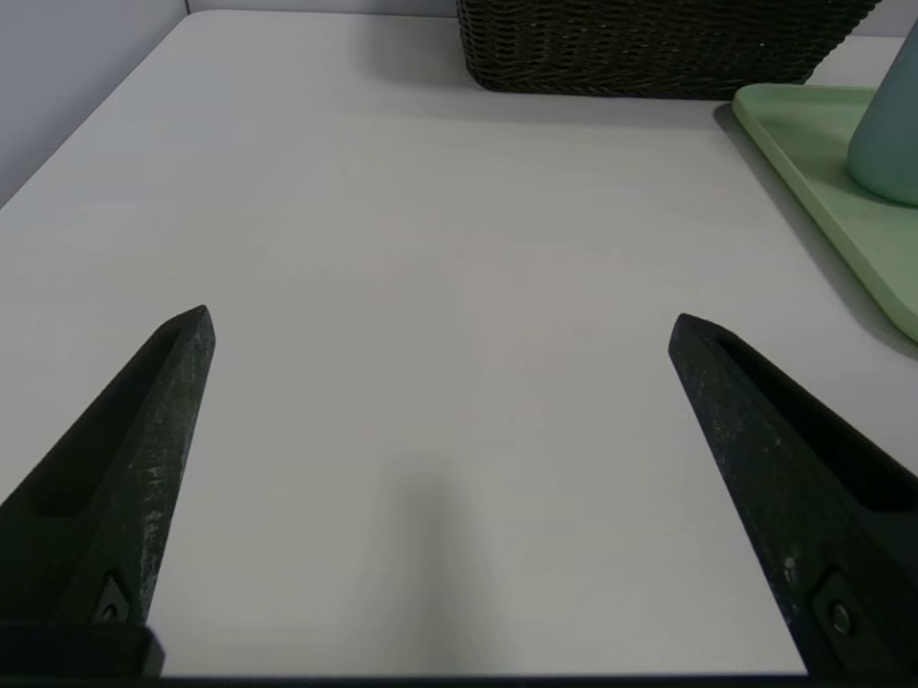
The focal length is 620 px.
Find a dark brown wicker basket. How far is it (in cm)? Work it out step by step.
Position in the image: (649, 49)
Edges: (465, 49), (831, 49)
Apparent size = 831 − 465 = 366 px
Actual size ≈ 23.8 cm
Distance = focal length × actual size ÷ apparent size = 620 × 23.8 ÷ 366 = 40.3 cm
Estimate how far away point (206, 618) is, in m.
0.172
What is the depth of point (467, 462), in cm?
21.1
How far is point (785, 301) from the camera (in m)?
0.276
